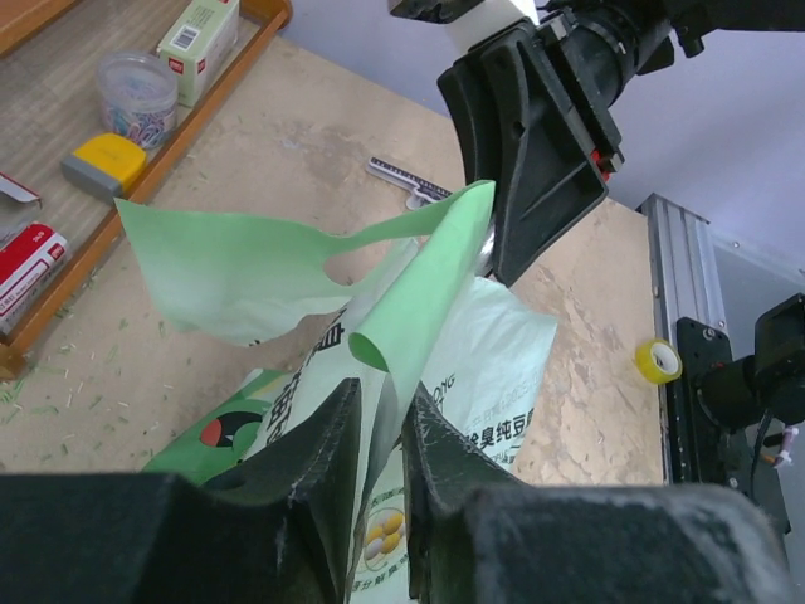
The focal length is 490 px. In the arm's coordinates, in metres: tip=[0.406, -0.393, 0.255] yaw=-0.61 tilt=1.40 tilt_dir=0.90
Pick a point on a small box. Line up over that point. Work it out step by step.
Small box: at (199, 40)
Going straight down, the gripper lands at: (381, 388)
Offset right in the picture ~ -0.136 m
Offset up in the picture ~ 0.378 m
Picture right, in the arm's axes = (cos(yaw), sin(yaw)) = (cos(-0.61), sin(-0.61)) = (0.820, -0.573)
Picture up, in the arm's axes = (-sin(yaw), cos(yaw)) = (0.573, 0.820)
Move = offset right * picture right + offset up * picture up = -0.136 * (0.820, -0.573) + 0.378 * (0.573, 0.820) = (0.105, 0.388) m
Goal = tip + move = (0.406, -0.393) + (0.105, 0.388) = (0.511, -0.005) m
Distance to move = sqrt(0.105**2 + 0.388**2) = 0.402 m
Lined up already (within 0.02 m)? 0.402 >= 0.02, so no
